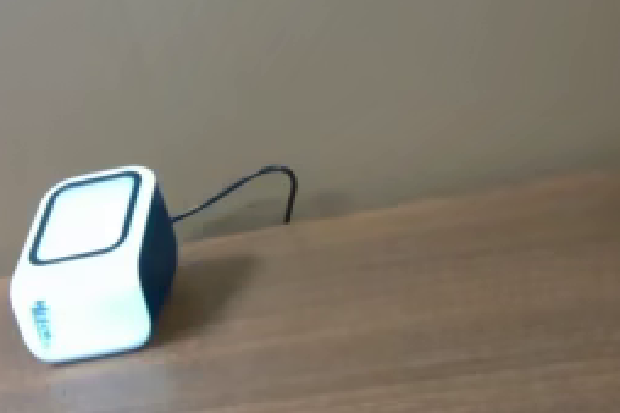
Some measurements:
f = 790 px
As a diptych made by cutting this image in two, which panel omits the white barcode scanner, left or right?
right
If an object at the centre and the white barcode scanner were listed from left to right, would the white barcode scanner be listed before or after the centre object?
before
